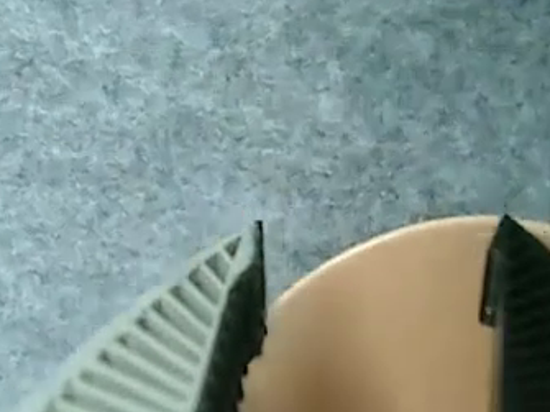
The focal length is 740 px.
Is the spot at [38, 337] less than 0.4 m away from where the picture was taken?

Yes.

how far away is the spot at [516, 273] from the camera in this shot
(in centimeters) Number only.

11.3

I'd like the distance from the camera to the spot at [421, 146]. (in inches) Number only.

6.2

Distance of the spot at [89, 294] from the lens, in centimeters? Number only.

18.2

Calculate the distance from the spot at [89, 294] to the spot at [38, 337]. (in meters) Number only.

0.018

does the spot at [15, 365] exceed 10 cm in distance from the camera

Yes.

